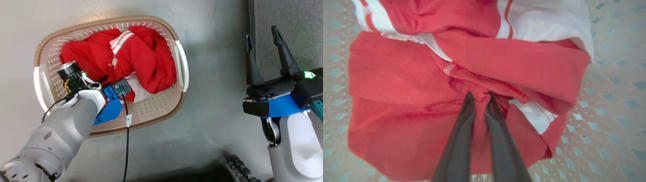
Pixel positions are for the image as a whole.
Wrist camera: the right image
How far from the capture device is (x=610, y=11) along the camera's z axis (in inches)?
5.50

